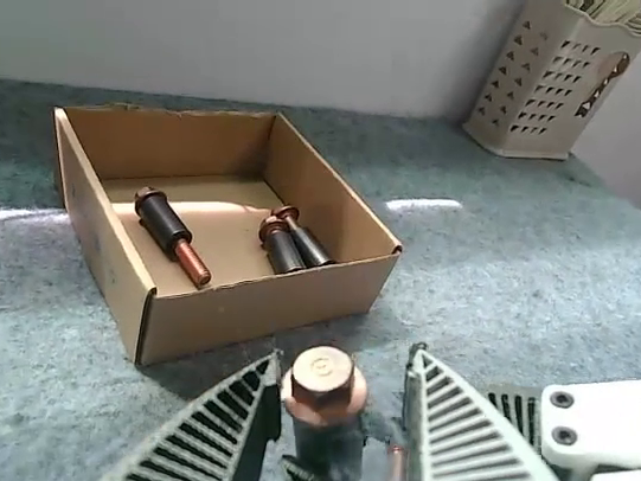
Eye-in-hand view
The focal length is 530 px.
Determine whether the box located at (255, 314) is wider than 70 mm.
Yes.
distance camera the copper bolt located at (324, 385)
12.0 cm.
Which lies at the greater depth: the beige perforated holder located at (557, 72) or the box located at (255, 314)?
The beige perforated holder.
